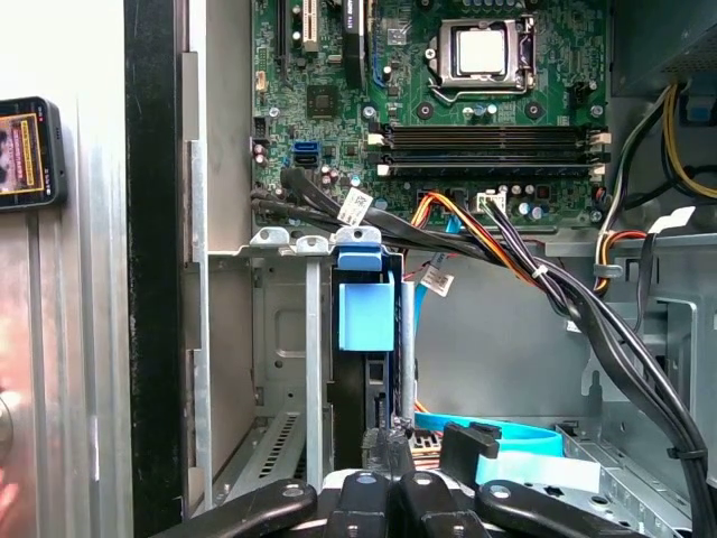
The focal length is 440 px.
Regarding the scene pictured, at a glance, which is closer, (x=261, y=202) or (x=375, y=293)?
(x=375, y=293)

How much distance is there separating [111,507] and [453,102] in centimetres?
39.7

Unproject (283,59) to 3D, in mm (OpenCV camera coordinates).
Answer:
(-51, -146, 301)

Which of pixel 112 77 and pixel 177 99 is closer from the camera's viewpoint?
pixel 177 99

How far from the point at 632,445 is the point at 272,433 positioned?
23.0cm

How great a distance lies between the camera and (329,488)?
0.116m

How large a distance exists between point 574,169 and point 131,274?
0.867 ft

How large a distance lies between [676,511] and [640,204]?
0.196 metres

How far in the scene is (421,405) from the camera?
1.081 feet

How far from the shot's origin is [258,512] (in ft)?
0.316

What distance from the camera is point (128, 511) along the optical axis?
0.341m

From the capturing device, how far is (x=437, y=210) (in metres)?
0.306

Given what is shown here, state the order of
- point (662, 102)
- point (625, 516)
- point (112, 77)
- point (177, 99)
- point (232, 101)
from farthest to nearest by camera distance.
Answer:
1. point (112, 77)
2. point (662, 102)
3. point (232, 101)
4. point (625, 516)
5. point (177, 99)

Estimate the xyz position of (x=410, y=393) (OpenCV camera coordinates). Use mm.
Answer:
(22, 50, 184)

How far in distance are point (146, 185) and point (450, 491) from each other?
137mm

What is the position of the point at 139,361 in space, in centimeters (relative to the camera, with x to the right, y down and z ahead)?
(-7.7, 3.1, 15.6)

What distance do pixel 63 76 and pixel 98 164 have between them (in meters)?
0.070

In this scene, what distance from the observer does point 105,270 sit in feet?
1.085

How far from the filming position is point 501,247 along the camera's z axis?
254 millimetres

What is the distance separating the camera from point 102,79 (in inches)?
12.84

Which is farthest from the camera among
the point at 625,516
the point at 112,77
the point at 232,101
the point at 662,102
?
the point at 112,77

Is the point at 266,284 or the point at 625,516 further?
the point at 266,284

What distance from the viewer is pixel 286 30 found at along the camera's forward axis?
11.83 inches
